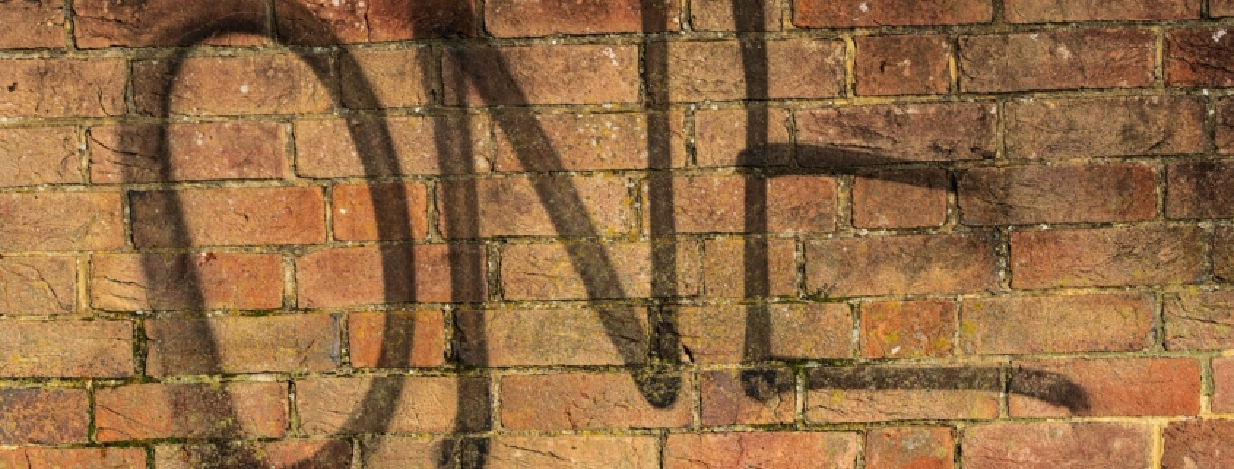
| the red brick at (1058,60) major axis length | 20.8cm. |
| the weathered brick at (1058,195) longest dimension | 23.2cm. |
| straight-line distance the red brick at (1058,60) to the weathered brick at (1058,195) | 14.5cm. |
